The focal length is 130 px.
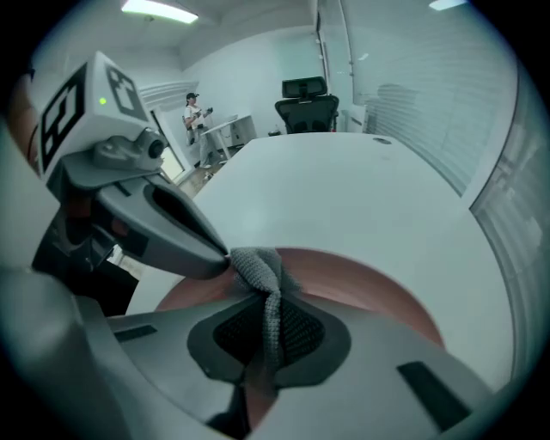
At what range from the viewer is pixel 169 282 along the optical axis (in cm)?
13.9

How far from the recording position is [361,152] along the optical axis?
0.886 ft

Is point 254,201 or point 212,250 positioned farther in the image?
point 254,201

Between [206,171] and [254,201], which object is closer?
[254,201]

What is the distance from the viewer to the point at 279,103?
32.56 inches

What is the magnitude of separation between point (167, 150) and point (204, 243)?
3.738m

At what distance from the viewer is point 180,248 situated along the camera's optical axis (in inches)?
3.03

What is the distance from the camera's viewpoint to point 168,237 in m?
0.072

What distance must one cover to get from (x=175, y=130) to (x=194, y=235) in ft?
12.758

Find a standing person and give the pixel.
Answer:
(192, 113)

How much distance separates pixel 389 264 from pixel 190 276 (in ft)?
0.618

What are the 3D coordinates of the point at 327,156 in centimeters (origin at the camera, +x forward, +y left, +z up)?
(27.7, -13.0, 16.2)

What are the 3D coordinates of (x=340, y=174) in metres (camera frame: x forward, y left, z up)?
(0.221, -0.127, 0.094)

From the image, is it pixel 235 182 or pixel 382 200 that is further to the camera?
pixel 235 182

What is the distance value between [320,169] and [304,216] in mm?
133

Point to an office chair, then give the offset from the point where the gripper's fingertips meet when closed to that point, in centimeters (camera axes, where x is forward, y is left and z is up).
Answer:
[304, 106], offset (70.7, -25.4, 99.2)

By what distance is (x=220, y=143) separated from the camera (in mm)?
2972

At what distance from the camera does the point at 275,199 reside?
0.209 m

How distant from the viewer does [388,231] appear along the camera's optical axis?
5.11 inches
